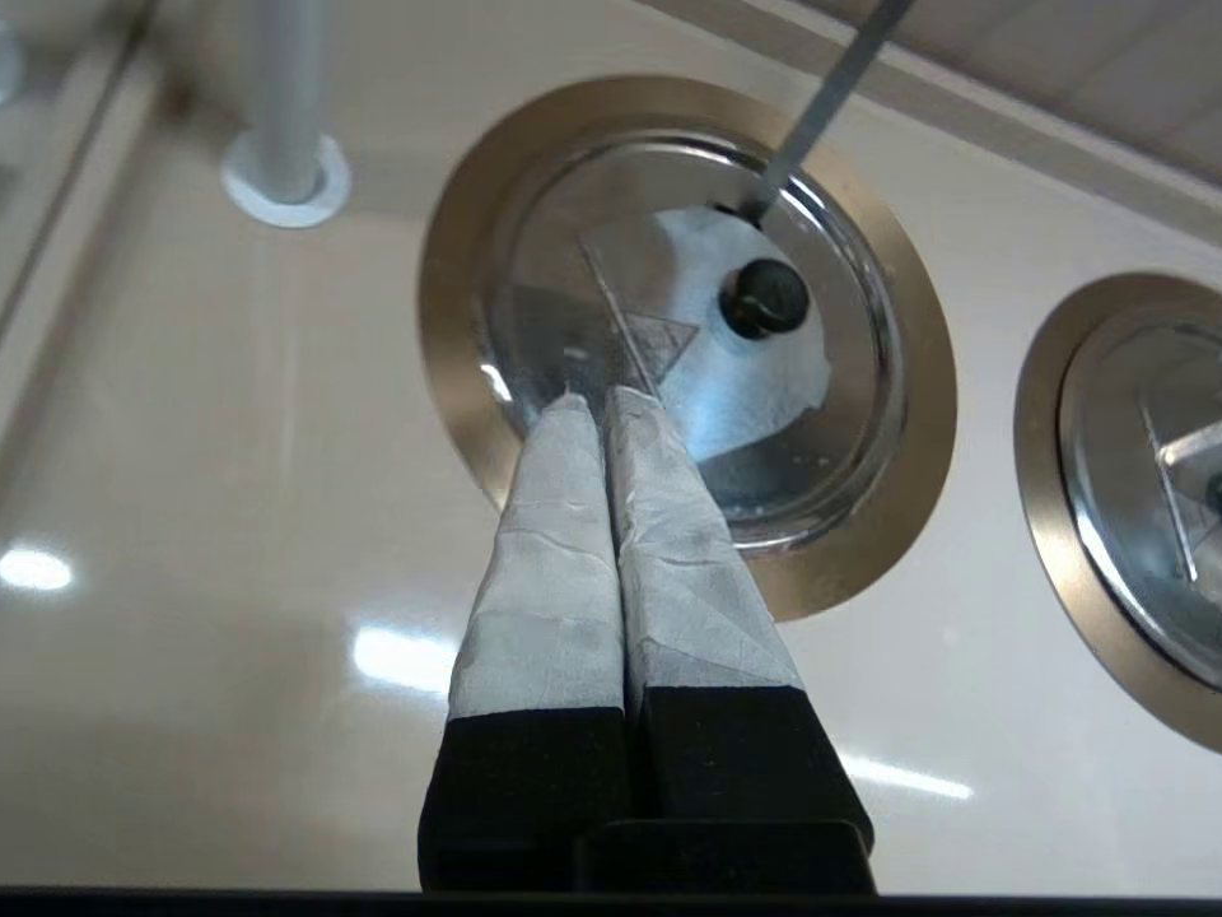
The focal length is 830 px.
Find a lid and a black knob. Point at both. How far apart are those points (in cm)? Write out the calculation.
Lid: pixel (1211, 555), depth ≈ 47.9 cm
Black knob: pixel (769, 301), depth ≈ 41.8 cm
Offset across the image ≈ 30.9 cm
Depth offset = 47.9 - 41.8 = 6.1 cm
Straight-line distance = sqrt(offset across the image^2 + depth offset^2) = sqrt(30.9^2 + 6.1^2) = 31.5 cm
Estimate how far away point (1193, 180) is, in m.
0.54
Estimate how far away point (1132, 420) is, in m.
0.50
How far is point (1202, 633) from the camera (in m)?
0.46
